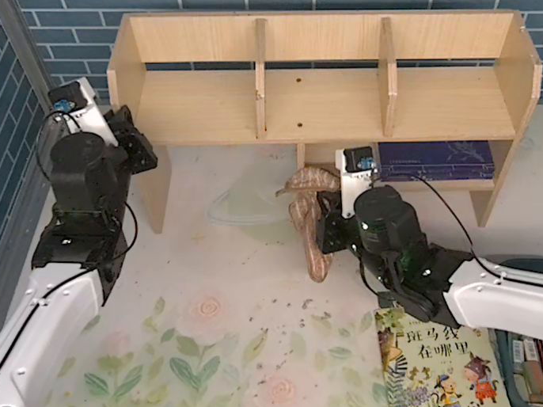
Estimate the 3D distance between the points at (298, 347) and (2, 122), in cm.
68.1
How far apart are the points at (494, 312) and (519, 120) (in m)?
0.339
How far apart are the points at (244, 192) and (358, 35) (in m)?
0.384
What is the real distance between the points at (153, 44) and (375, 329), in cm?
55.5
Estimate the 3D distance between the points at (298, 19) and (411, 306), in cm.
43.9
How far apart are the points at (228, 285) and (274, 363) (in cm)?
15.4
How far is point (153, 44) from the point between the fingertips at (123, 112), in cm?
12.6
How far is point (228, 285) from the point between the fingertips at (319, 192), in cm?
24.0
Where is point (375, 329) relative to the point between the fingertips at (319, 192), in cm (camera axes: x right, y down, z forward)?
8.9, 21.8, 5.1
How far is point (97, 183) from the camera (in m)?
0.615
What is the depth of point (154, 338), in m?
0.907
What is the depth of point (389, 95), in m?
0.778
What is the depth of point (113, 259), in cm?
61.4
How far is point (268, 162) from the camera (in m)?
1.138
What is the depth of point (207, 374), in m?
0.874
